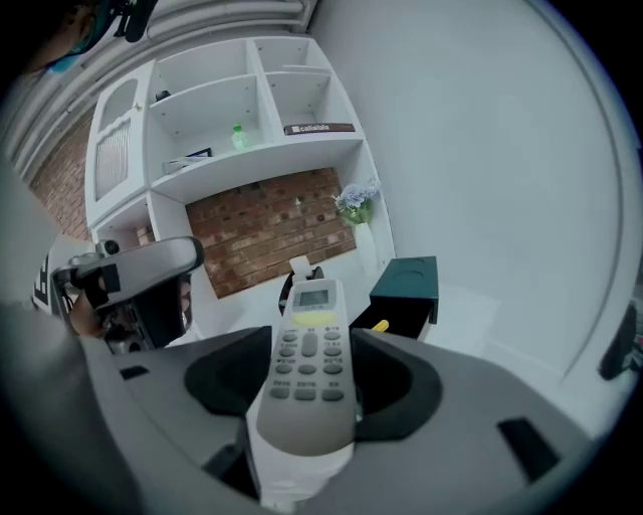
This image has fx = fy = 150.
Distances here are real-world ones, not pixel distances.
1. How far apart, point to point, are the point at (307,250) and the point at (448,294)? A rough figure will do. Tell me briefly.
About 60 cm.
2. Tell me the distance from the viewpoint to the point at (307,250). A rough figure will do. Tell me briefly.
It's about 76 cm away.
3. From the camera, how far is the point at (448,294)? A rough figure will do. Tell me briefly.
It's about 33 cm away.
